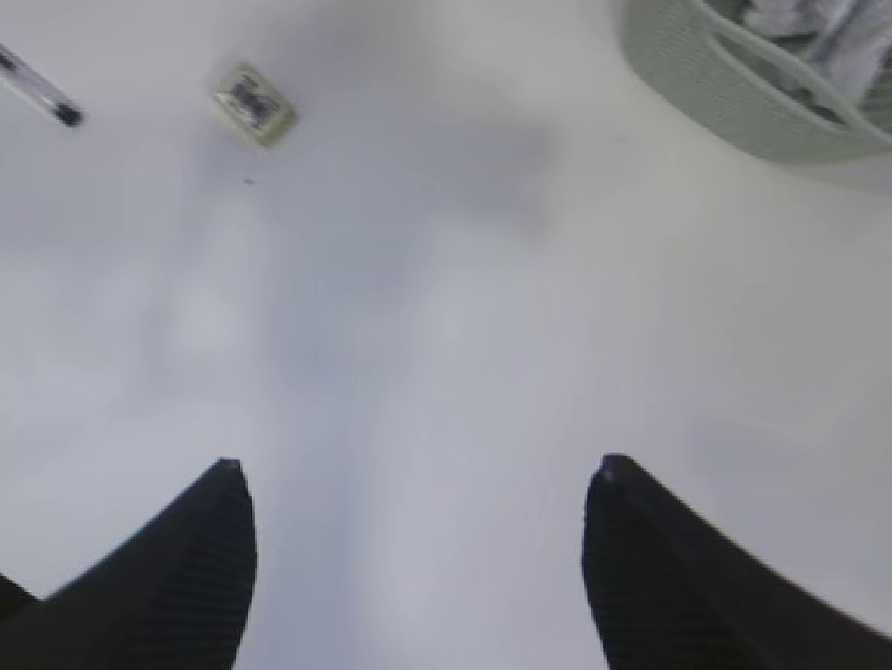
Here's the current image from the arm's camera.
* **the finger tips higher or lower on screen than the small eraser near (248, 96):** lower
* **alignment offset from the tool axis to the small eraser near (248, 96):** 7.3 centimeters left, then 3.1 centimeters up
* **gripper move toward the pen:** 17.7 centimeters left, then 3.7 centimeters up, then 26.3 centimeters forward
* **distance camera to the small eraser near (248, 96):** 33.8 centimeters
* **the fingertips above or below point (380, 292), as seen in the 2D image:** below
